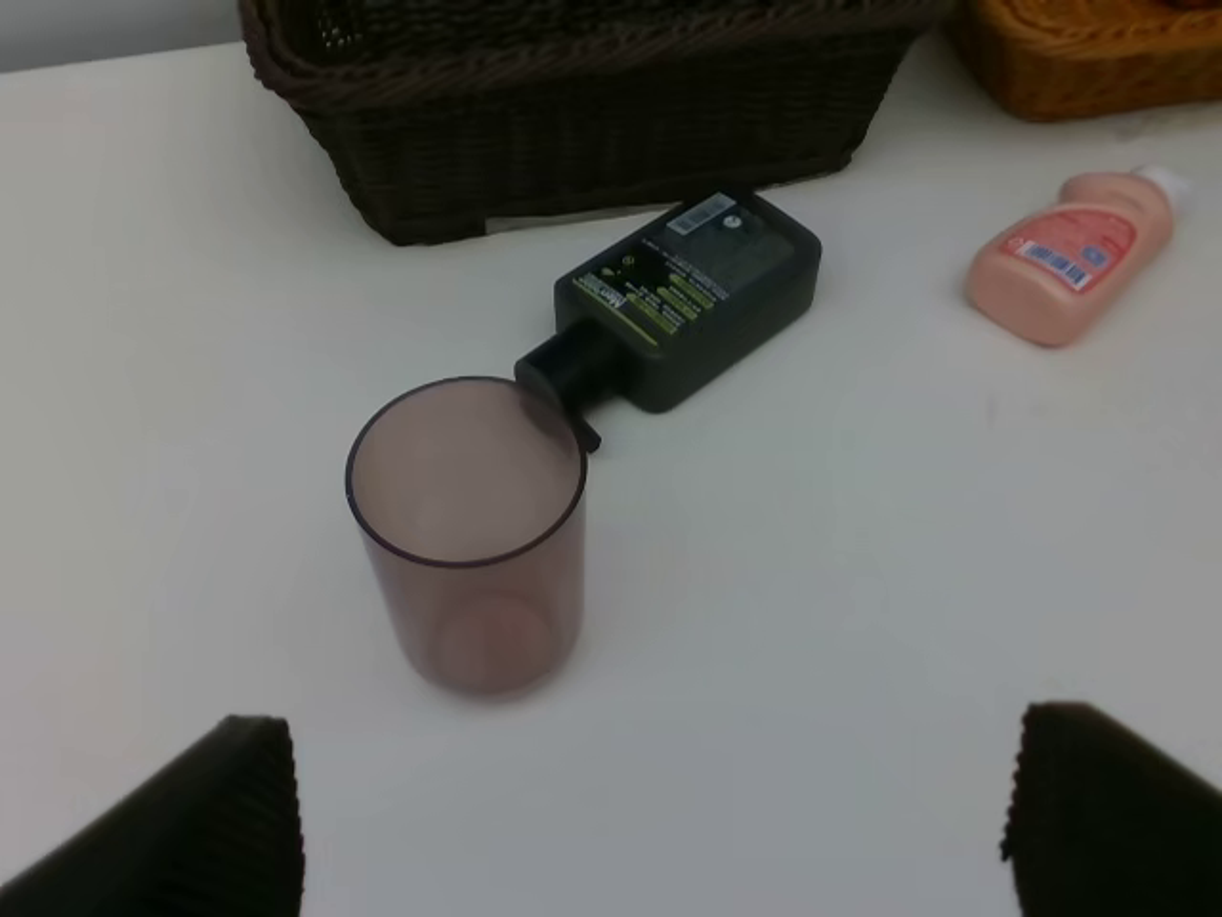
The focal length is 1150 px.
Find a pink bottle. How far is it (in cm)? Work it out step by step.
Location: (1051, 276)
Edges: (1047, 210), (1123, 287)
Size in pixels = √((1123 − 1047)² + (287 − 210)²) = 108 px
True size ≈ 4.6 cm
Distance from the camera = focal length × true size / size in pixels = 1150 × 4.6 / 108 = 49.0 cm
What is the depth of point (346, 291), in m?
0.516
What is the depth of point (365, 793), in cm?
37.3
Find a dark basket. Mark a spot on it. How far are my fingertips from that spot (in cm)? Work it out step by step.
Where the fingertips would meet: at (653, 749), depth ≈ 12.4 cm
Dark basket: at (461, 113), depth ≈ 46.7 cm
Forward = object depth − fingertip depth = 46.7 − 12.4 = 34.3 cm
Right of the fingertips ≈ -6.8 cm
Down from the fingertips ≈ -17.2 cm
Straight-line distance = √(forward² + right² + down²) = √(34.3² + (-6.8)² + (-17.2)²) = 39.0 cm
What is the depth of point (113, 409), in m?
0.472
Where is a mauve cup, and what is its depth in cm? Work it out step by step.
Location: (468, 469)
Edges: (466, 379), (466, 692)
Size in pixels = 692 − 379 = 313 px
True size ≈ 10.5 cm
Distance from the camera = focal length × true size / size in pixels = 1150 × 10.5 / 313 = 38.6 cm
